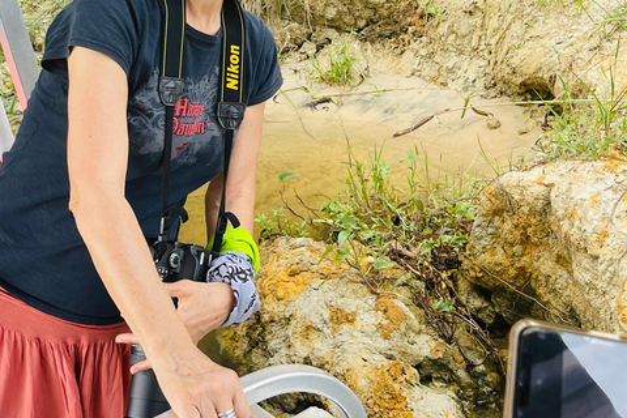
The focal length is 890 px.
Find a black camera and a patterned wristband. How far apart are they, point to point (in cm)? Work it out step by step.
Black camera: at (180, 261), depth ≈ 130.2 cm
Patterned wristband: at (238, 282), depth ≈ 130.9 cm
Offset in the image plane ≈ 8.9 cm
Depth offset = 130.9 − 130.2 = 0.7 cm
Total distance = √(offset in the image plane² + depth offset²) = √(8.9² + 0.7²) = 8.9 cm
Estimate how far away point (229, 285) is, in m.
1.307
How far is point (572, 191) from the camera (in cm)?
156.0
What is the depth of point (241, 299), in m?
1.306
